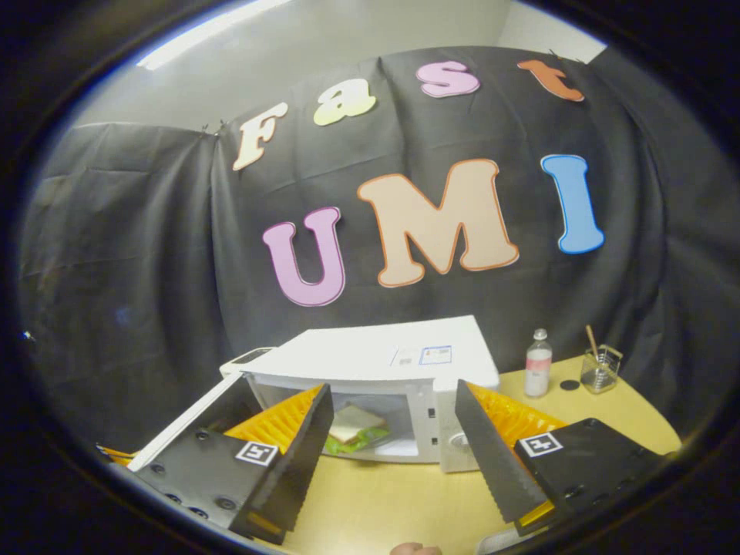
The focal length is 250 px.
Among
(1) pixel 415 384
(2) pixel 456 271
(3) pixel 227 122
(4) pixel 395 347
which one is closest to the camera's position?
(1) pixel 415 384

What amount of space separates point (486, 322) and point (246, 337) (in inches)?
32.35

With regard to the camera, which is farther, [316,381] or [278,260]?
[278,260]

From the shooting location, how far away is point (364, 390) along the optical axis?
0.31 meters

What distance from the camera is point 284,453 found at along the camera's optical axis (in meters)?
0.07

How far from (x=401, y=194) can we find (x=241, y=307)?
704mm

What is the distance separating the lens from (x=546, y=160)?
46.9 cm

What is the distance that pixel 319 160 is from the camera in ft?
2.25

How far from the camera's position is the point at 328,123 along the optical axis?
66.1 centimetres

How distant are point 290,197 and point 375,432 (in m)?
0.76

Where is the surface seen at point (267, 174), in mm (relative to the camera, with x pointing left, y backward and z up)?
(364, -750, 408)

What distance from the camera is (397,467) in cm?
33.5

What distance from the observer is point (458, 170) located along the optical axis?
0.56m

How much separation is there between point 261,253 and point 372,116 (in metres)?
0.62

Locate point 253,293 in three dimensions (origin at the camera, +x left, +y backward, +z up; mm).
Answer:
(414, -806, -61)

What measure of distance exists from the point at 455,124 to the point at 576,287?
0.62 metres

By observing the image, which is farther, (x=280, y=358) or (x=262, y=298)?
(x=262, y=298)

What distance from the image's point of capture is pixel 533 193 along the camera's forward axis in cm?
50.3

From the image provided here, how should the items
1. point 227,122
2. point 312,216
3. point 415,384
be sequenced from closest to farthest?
point 415,384 → point 312,216 → point 227,122

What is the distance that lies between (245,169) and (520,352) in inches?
46.08

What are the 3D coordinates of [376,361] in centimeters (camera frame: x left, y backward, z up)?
(-0.9, -36.9, -14.9)

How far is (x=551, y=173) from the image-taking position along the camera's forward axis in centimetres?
47.1

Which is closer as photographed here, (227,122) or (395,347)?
(395,347)
